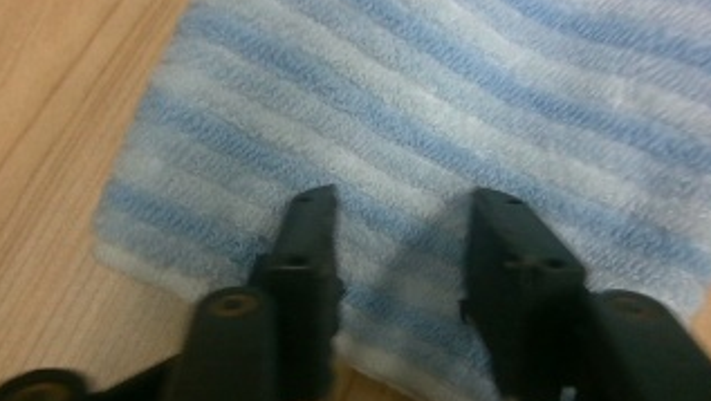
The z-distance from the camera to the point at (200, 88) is 103 mm.
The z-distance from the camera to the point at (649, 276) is 100 mm.
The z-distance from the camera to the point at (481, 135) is 109 mm.
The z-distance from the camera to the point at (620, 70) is 108 mm.
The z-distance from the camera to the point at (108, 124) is 126 mm.
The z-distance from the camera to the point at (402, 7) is 106 mm.
